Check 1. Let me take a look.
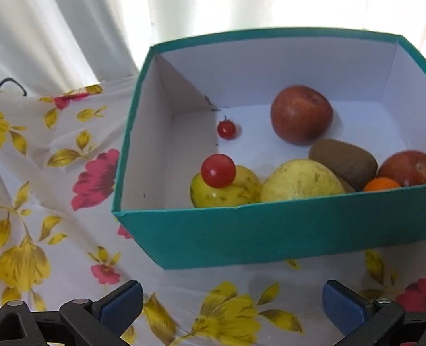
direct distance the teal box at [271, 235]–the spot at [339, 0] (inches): 14.1
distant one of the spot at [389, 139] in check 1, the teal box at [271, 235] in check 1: spot at [389, 139] in check 1
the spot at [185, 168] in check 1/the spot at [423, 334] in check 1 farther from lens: spot at [185, 168] in check 1
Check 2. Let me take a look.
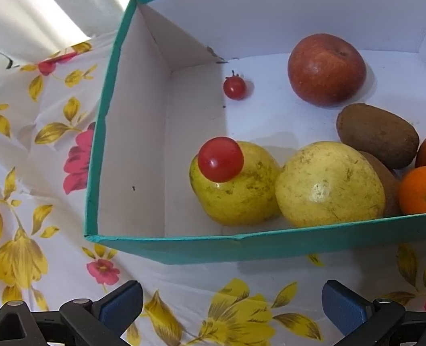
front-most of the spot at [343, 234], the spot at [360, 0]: spot at [343, 234]
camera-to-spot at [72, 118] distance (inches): 12.3
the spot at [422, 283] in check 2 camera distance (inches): 7.1
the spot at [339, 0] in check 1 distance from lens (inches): 13.9
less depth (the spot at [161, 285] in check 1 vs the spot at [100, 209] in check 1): spot at [161, 285] in check 1
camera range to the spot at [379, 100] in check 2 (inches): 9.7
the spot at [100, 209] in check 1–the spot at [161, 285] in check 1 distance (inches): 4.5
